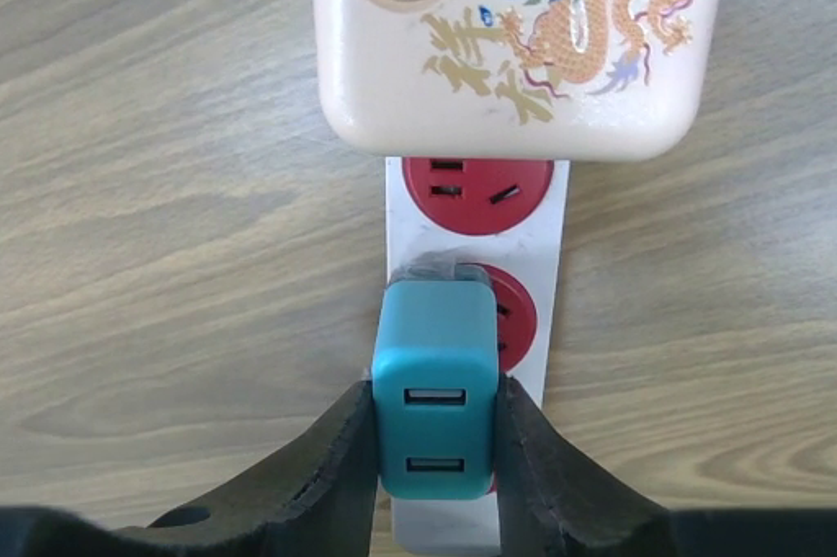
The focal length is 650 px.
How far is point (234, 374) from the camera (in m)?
0.256
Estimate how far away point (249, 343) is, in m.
0.248
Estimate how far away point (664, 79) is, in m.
0.091
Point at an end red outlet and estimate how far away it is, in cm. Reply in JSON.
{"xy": [469, 195], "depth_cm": 15.8}
